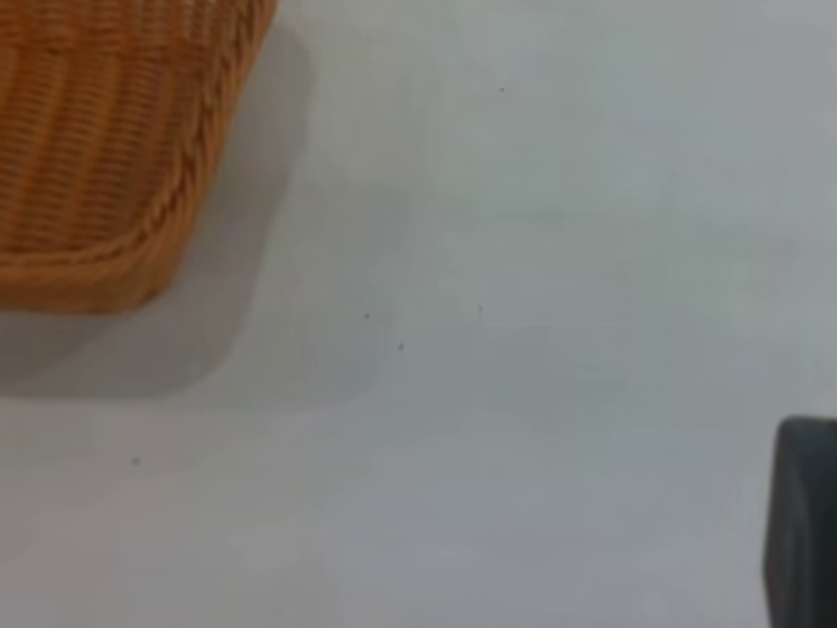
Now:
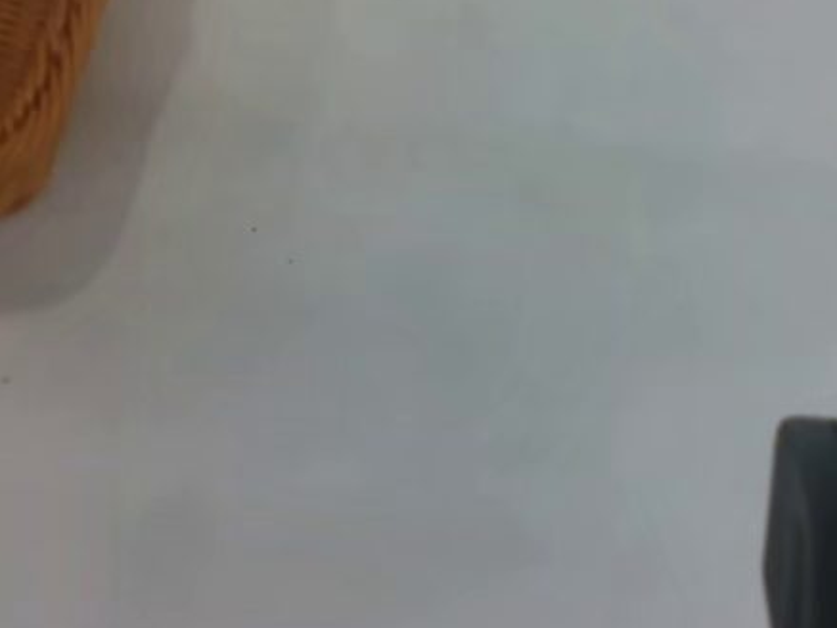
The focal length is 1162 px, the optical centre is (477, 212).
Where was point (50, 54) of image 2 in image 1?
[185, 158]
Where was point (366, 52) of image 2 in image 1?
[472, 146]
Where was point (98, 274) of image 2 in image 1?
[221, 363]
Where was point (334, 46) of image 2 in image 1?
[441, 141]
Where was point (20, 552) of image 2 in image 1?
out of view
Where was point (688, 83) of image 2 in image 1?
[789, 172]
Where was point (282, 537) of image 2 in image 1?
[398, 624]
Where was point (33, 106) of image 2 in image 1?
[169, 207]
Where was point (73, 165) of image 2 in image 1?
[198, 258]
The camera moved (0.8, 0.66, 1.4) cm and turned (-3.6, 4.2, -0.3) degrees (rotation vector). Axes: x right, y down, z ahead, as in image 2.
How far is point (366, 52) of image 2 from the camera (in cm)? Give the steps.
In image 1: (472, 146)
Lens distortion: small
Without the rotation = (472, 146) rotated by (3.6, -4.2, 0.3) degrees = (387, 72)
Shift in x = 387 - 366 = 21 px
Pixels from centre = 387 - 477 = -90 px
Depth = (focal length * move right - pixels from centre * move ahead) / shift = (1162 * 0.8 - (-90) * 1.4) / 21 = (929.6 - (-126)) / 21 = 1055.6 / 21 = 50.3 cm
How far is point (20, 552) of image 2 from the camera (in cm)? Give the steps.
In image 1: out of view, so can't triangulate
Depth by eye ~ 39.0 cm
